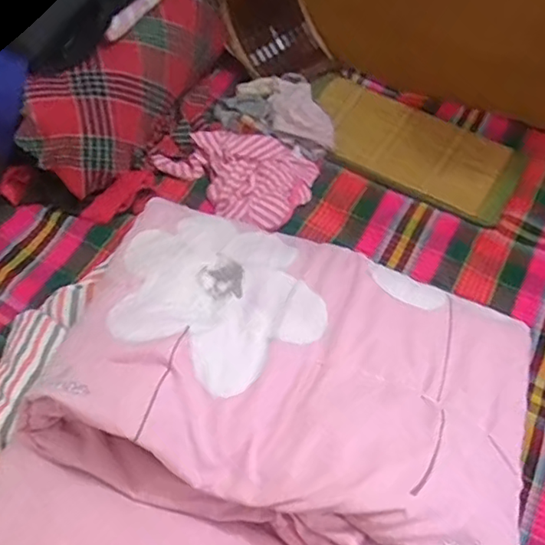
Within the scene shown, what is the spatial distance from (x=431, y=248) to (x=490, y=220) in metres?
0.13

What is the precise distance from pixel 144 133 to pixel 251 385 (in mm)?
686

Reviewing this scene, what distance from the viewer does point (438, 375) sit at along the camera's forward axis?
70.2 cm

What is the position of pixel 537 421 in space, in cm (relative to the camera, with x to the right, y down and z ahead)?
(38.9, 21.9, 85.9)

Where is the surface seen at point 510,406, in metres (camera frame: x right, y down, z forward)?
(0.297, 0.168, 0.732)

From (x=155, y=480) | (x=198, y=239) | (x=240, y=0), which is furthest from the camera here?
(x=240, y=0)

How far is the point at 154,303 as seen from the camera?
2.183ft

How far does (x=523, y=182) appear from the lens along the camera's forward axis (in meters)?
1.19

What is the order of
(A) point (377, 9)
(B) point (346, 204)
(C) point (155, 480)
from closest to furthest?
(C) point (155, 480), (B) point (346, 204), (A) point (377, 9)

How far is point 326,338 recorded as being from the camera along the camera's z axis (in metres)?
0.69

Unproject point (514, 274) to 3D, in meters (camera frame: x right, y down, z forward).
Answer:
(0.424, 0.004, 1.020)

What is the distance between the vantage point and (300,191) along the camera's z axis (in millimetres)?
1099

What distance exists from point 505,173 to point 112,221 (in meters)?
0.75

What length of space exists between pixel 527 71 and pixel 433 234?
1.722ft

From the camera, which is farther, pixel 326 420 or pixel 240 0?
pixel 240 0

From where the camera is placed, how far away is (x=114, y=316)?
64.2 centimetres

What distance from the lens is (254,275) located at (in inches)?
28.54

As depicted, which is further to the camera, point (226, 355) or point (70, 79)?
point (70, 79)

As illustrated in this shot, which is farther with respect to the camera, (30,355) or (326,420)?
(30,355)

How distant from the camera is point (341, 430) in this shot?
24.26 inches

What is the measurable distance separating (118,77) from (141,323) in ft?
1.87

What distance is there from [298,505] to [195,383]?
0.515 feet

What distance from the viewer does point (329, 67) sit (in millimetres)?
1297
